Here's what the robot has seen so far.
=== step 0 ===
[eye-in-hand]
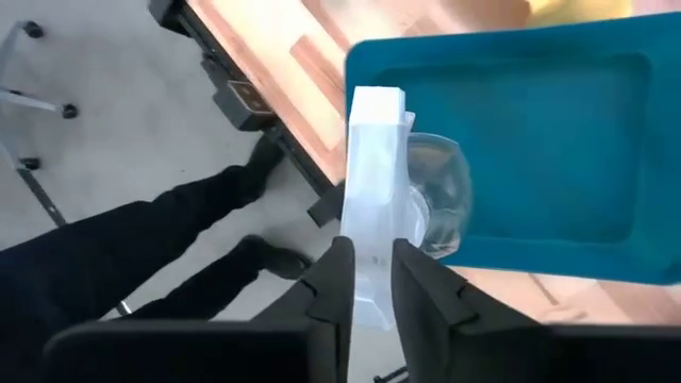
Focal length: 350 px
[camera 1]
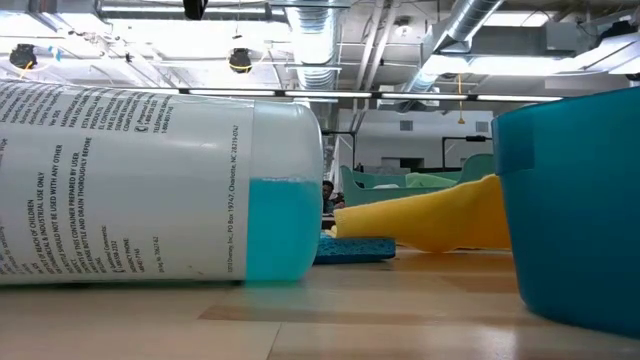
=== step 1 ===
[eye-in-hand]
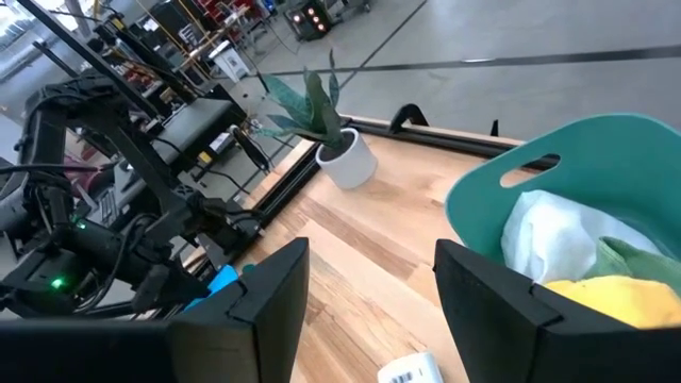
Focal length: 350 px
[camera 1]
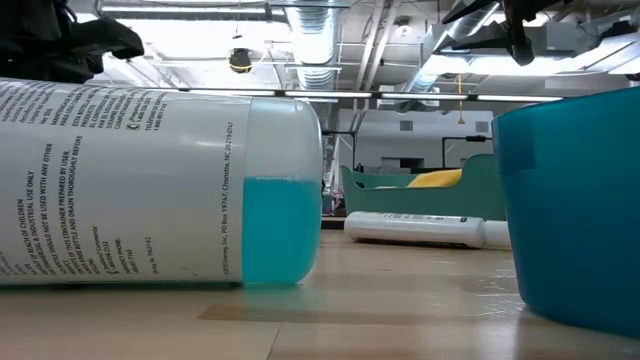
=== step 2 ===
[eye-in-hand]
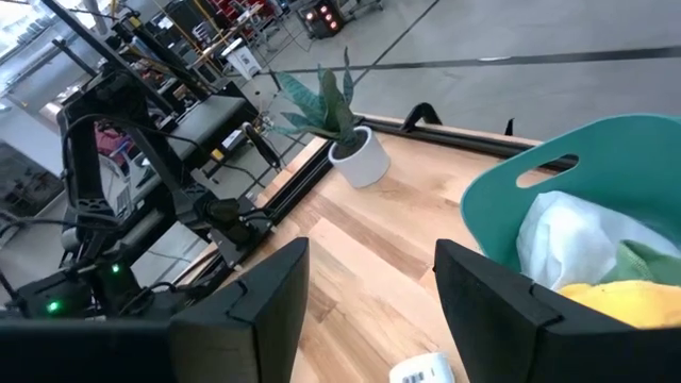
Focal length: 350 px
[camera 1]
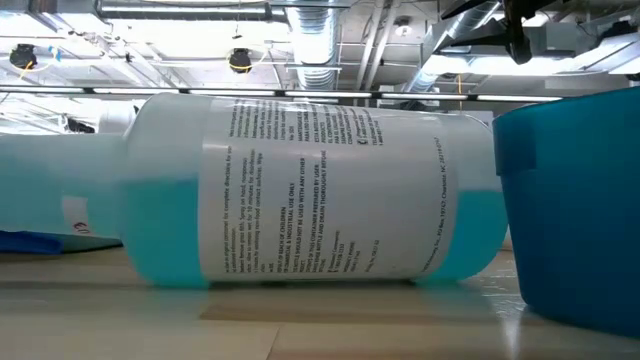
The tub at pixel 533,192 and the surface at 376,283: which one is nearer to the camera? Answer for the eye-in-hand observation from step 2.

tub at pixel 533,192

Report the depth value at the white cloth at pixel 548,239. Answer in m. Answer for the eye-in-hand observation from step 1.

0.308

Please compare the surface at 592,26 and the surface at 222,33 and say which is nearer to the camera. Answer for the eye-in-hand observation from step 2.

surface at 592,26

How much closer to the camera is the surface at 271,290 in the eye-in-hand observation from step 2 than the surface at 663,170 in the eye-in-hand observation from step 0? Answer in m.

0.197

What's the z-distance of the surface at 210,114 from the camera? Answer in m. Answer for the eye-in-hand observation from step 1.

1.149

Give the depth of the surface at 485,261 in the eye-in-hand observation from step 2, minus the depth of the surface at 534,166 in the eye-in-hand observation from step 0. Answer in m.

-0.232

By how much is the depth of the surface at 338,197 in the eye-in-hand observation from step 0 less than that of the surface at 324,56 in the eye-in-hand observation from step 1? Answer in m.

4.081

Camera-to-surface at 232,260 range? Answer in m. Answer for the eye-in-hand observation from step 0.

1.032

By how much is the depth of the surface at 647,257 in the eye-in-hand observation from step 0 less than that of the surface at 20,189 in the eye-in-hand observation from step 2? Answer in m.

4.489

